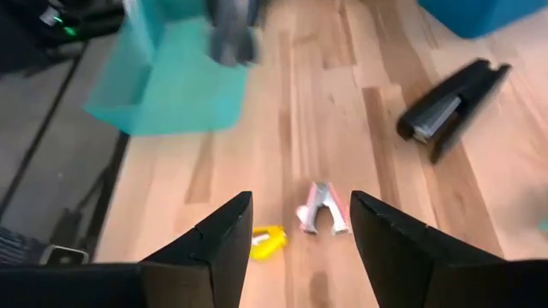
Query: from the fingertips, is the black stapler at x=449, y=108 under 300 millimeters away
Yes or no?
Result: yes
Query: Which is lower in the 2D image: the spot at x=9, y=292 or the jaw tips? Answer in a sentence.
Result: In the 2D image, the spot at x=9, y=292 appears lower than the jaw tips.
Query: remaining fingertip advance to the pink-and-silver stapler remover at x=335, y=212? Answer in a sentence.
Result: Only counting the approach direction, the pink-and-silver stapler remover at x=335, y=212 is forward of the fingertip plane by 12.7 centimeters.
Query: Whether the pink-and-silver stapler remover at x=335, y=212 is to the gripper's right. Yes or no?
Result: yes
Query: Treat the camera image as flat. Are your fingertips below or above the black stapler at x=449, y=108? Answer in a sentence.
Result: In the camera image, the fingertips are below the black stapler at x=449, y=108.
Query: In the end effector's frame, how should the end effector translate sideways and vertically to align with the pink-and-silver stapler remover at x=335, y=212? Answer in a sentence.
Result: The in-plane displacement from the gripper axis to the pink-and-silver stapler remover at x=335, y=212 amounts to 4.1 centimeters to the right and 8.5 centimeters down.
